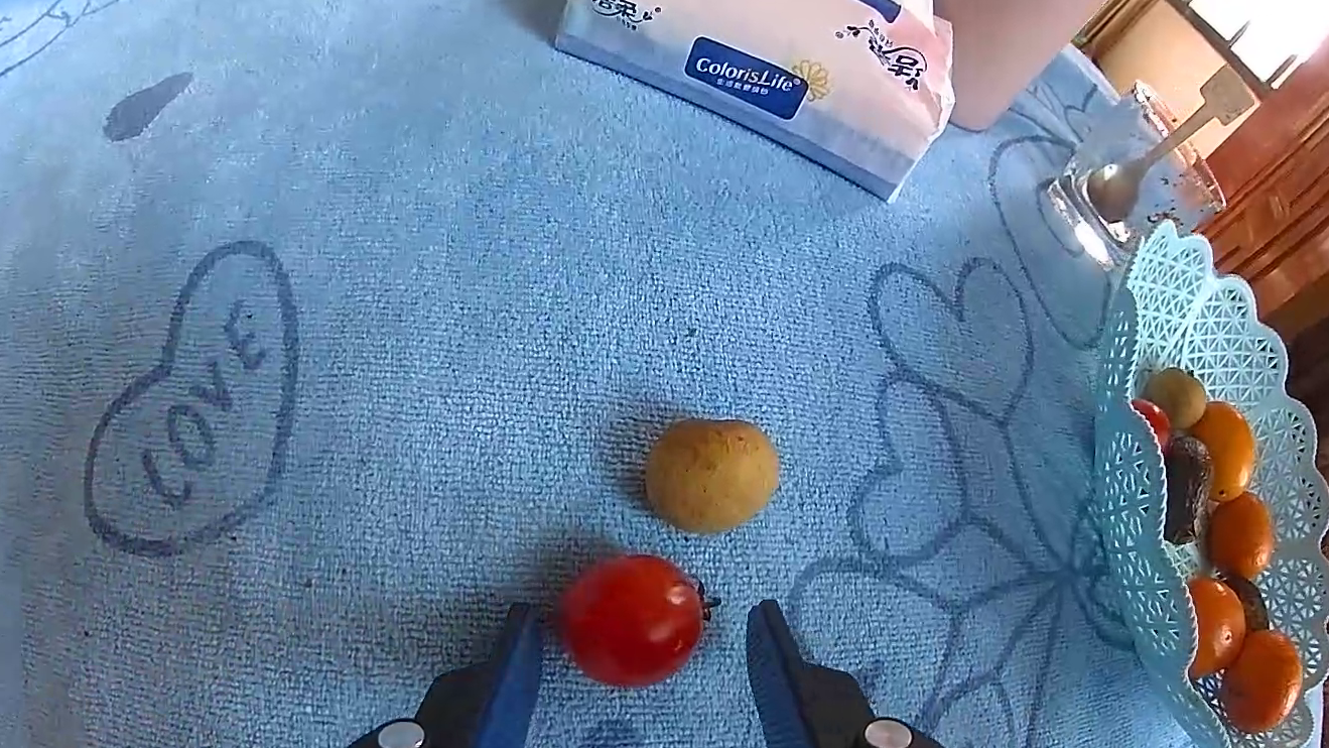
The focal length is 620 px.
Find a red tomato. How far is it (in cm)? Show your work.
Location: (630, 620)
Endpoints: (581, 669), (679, 572)
Apparent size = sqrt((679 - 581)^2 + (669 - 572)^2) = 138 px
True size ≈ 2.6 cm
Depth = focal length * true size / apparent size = 620 * 2.6 / 138 = 11.7 cm
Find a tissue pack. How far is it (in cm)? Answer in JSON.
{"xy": [742, 10], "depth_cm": 14.7}
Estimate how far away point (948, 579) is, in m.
0.150
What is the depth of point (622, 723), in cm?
12.2
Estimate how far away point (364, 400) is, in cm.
12.8
